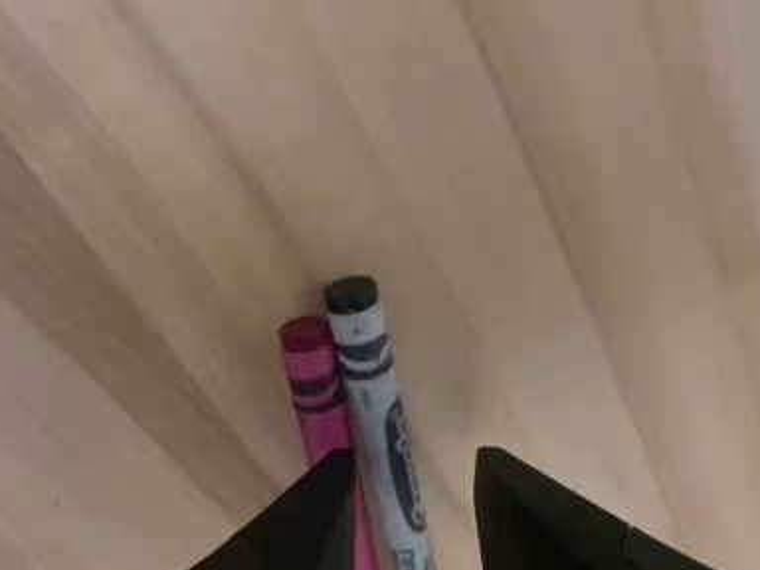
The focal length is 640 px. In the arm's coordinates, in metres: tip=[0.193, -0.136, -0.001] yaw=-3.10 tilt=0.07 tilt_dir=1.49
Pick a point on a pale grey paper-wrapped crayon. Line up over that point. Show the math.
Pale grey paper-wrapped crayon: pixel (388, 454)
Spot straight below the gripper: (418, 460)
Gap right in the picture ≈ -0.005 m
Gap up in the picture ≈ 0.001 m
Picture right, in the arm's axes = (cos(yaw), sin(yaw)) = (cos(-3.10), sin(-3.10)) = (-0.999, -0.042)
Picture up, in the arm's axes = (-sin(yaw), cos(yaw)) = (0.042, -0.999)
Move = gap right * picture right + gap up * picture up = -0.005 * (-0.999, -0.042) + 0.001 * (0.042, -0.999) = (0.005, -0.001) m
Target = tip + move = (0.193, -0.136) + (0.005, -0.001) = (0.198, -0.137) m
Length of the move = sqrt(0.005^2 + (-0.001)^2) = 0.005 m
Lined up before the move (within 0.02 m)? 0.005 < 0.02, so yes
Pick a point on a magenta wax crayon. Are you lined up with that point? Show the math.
Magenta wax crayon: pixel (321, 420)
Spot straight below the gripper: (418, 460)
Gap right in the picture ≈ -0.017 m
Gap up in the picture ≈ 0.009 m
Picture right, in the arm's axes = (cos(yaw), sin(yaw)) = (cos(-3.10), sin(-3.10)) = (-0.999, -0.042)
Picture up, in the arm's axes = (-sin(yaw), cos(yaw)) = (0.042, -0.999)
Move = gap right * picture right + gap up * picture up = -0.017 * (-0.999, -0.042) + 0.009 * (0.042, -0.999) = (0.017, -0.008) m
Target = tip + move = (0.193, -0.136) + (0.017, -0.008) = (0.210, -0.144) m
Length of the move = sqrt(0.017^2 + (-0.008)^2) = 0.019 m
Lined up (within 0.02 m)? 0.019 < 0.02, so yes
